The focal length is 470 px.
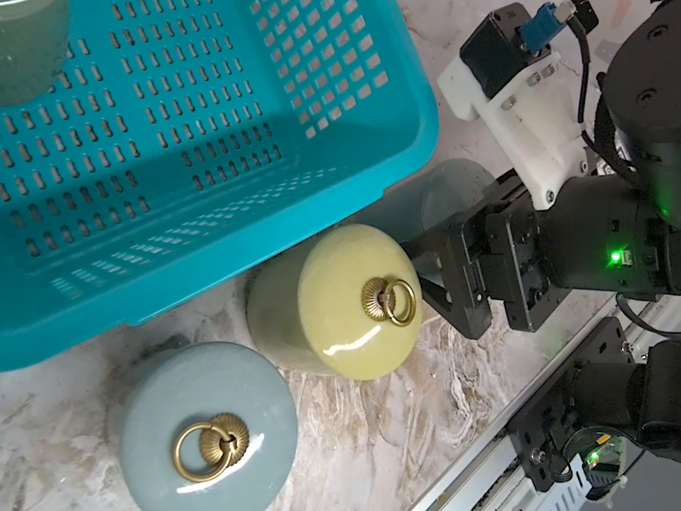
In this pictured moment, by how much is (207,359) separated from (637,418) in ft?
1.244

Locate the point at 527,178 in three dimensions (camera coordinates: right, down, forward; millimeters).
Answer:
(97, -36, 249)

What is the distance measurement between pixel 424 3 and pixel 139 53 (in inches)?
10.44

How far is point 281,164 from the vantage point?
336mm

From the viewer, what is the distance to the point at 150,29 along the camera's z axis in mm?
304

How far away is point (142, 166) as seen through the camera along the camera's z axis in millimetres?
288

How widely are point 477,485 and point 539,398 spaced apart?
0.100 meters

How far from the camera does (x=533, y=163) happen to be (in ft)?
0.808

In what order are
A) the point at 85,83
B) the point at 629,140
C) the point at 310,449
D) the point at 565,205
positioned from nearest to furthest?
the point at 629,140 < the point at 565,205 < the point at 85,83 < the point at 310,449

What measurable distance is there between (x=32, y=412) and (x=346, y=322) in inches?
6.70

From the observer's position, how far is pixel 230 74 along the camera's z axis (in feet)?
1.079

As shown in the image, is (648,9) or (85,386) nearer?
(85,386)

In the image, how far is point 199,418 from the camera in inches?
7.87

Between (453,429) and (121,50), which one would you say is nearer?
(121,50)

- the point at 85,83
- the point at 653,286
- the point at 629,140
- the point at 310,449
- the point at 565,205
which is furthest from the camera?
the point at 310,449

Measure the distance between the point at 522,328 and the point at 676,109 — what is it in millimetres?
134

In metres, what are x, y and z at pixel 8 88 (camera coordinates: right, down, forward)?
(-0.166, -0.078, 0.242)

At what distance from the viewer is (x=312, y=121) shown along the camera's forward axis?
328 millimetres

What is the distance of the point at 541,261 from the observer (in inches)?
10.02

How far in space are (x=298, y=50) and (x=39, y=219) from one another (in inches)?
7.13

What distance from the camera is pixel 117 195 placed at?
0.915 feet

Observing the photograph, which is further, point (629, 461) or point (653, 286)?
point (629, 461)

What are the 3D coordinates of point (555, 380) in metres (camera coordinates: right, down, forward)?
(0.208, 0.115, 0.454)
